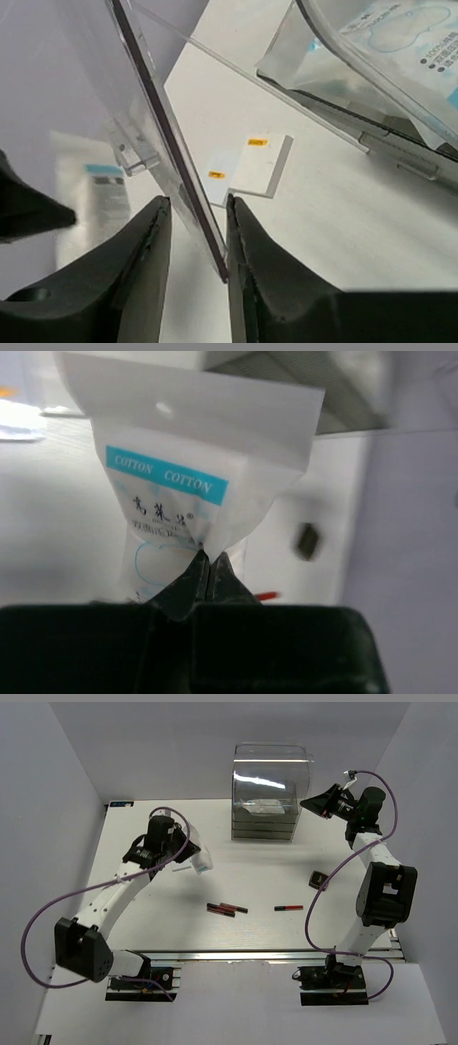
**Question:** Tell me the distance between point (6,0) and point (260,177). [centimeters] A rough figure will do.
**Answer:** around 58 centimetres

**Question:** What's the range from the camera to point (31,201)? [centimeters] A rough figure will do.
**Answer:** around 49 centimetres

**Question:** What is the distance between the camera and point (6,0)? [centimeters] A rough figure will do.
**Answer:** around 82 centimetres

**Question:** I'd like to know the distance between point (31,201) and point (217,120). [centimeters] A rough figure will do.
**Answer:** around 33 centimetres

**Question:** Could you check if point (217,120) is closer to the camera than 100 centimetres? (Y/N)
**Answer:** Y

**Question:** depth from camera for point (221,153)
[centimeters] A rough figure will do.
**Answer:** around 69 centimetres

**Question:** How far back from the lens is point (244,297)? [centimeters] A rough figure will do.
**Answer:** around 8 centimetres

**Question:** Estimate the distance between the camera and point (28,74). [centimeters] A rough figure will do.
**Answer:** around 87 centimetres

